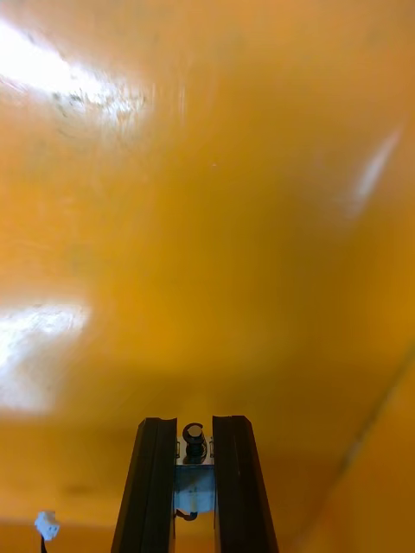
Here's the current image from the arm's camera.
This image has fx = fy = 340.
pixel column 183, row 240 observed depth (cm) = 9.8
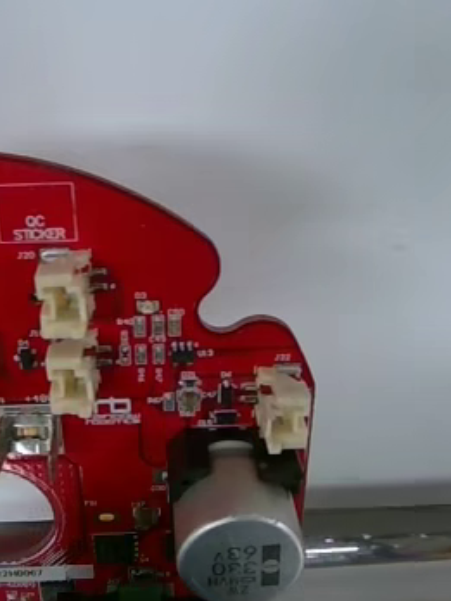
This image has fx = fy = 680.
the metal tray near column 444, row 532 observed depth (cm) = 17.6
